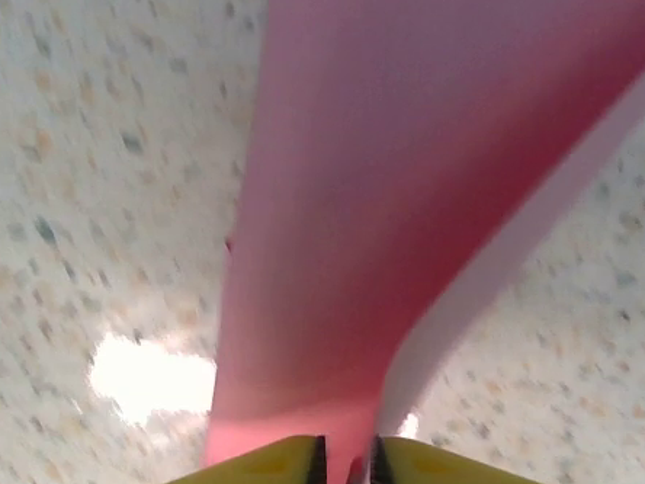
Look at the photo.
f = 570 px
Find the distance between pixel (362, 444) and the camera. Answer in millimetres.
131mm
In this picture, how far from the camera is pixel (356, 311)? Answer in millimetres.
122mm
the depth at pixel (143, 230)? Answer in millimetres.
118mm
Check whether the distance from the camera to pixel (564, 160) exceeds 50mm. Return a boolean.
true
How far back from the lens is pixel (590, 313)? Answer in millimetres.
121mm
